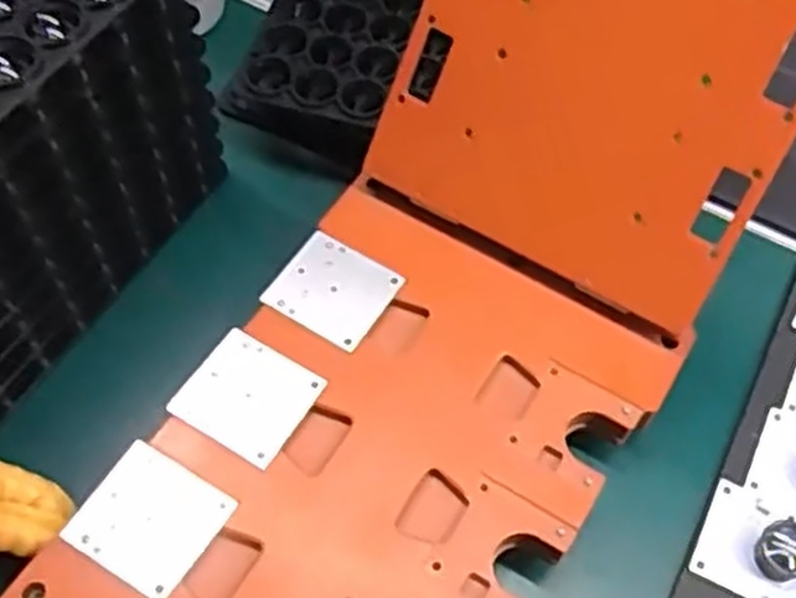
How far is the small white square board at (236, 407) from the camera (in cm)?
37.2
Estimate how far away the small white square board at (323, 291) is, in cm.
40.2
